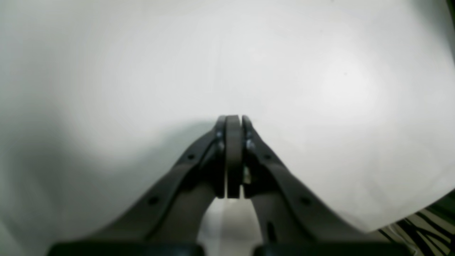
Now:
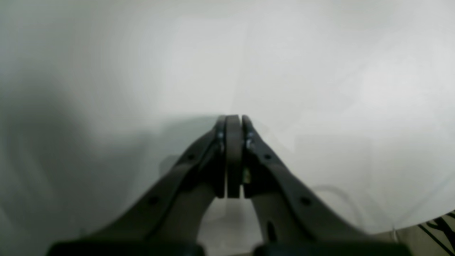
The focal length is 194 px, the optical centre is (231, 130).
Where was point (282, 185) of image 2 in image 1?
on the gripper
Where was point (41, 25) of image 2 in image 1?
out of view
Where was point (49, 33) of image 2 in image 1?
out of view
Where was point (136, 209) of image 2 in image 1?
on the gripper
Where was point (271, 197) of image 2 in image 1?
on the gripper
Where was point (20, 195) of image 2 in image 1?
out of view
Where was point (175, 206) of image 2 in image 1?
on the gripper
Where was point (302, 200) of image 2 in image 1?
on the gripper
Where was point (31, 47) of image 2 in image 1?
out of view
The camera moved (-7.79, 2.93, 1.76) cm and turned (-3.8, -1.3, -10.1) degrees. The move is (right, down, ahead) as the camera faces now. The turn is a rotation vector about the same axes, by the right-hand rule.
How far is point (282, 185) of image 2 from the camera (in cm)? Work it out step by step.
In image 1: it moves with the camera, so can't triangulate
Depth by eye ≈ 6.8 cm
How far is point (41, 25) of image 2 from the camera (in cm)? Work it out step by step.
In image 1: out of view, so can't triangulate
Depth by eye ≈ 12.5 cm
